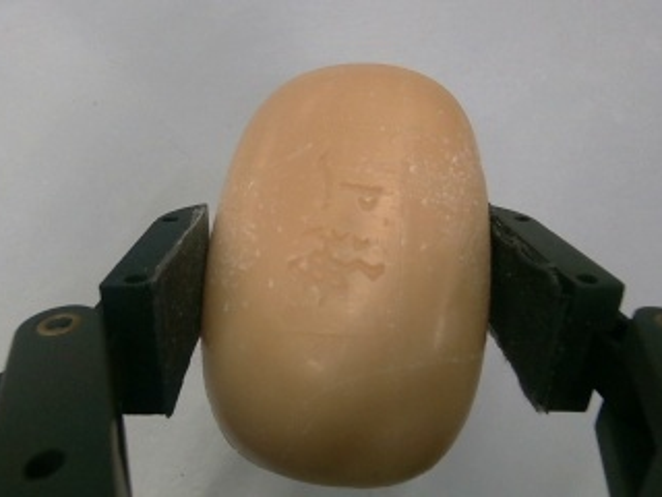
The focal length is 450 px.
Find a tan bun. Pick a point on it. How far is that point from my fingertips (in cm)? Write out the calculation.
Where the fingertips would meet: pixel (332, 229), depth ≈ 10.8 cm
Tan bun: pixel (346, 276), depth ≈ 7.8 cm
Ahead = object depth - fingertip depth = 7.8 - 10.8 = -3.0 cm
Right of the fingertips ≈ 0.1 cm
Down from the fingertips ≈ 0.9 cm
Straight-line distance = sqrt(ahead^2 + right^2 + down^2) = sqrt((-3.0)^2 + 0.1^2 + 0.9^2) = 3.1 cm
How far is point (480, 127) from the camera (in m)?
0.171
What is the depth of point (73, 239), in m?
0.169
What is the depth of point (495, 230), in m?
0.096
